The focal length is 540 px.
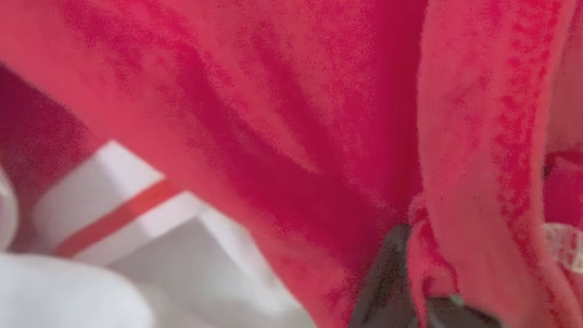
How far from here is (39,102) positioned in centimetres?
12.4

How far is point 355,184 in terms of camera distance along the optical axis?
10.1 cm

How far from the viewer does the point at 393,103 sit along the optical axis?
9.5 centimetres

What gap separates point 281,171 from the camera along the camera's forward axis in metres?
0.11
